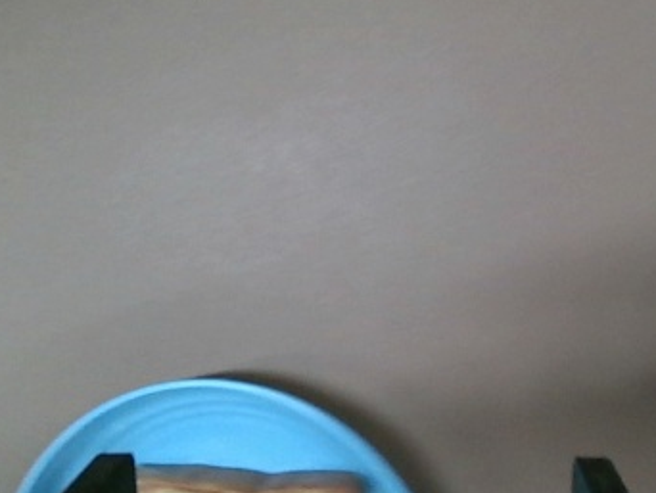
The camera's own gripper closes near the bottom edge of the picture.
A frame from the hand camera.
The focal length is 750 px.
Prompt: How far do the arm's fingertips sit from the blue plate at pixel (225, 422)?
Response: 178 mm

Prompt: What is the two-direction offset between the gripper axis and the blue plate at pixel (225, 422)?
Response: left by 69 mm and down by 54 mm

